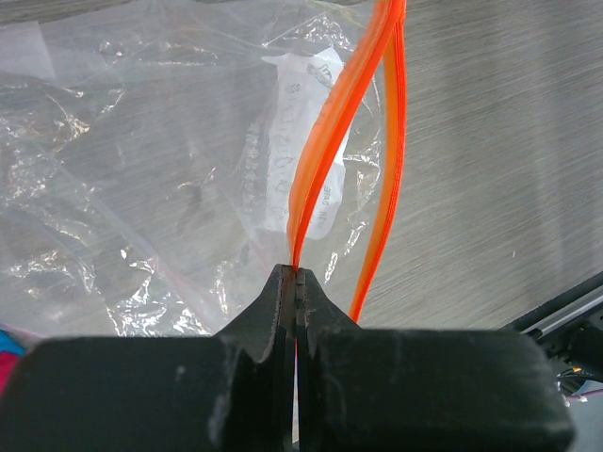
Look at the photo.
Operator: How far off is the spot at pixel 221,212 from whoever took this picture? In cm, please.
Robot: 31.6 cm
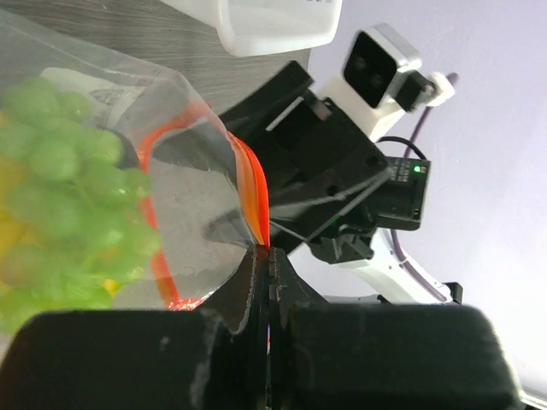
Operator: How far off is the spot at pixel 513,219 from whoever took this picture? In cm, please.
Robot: 75.8 cm
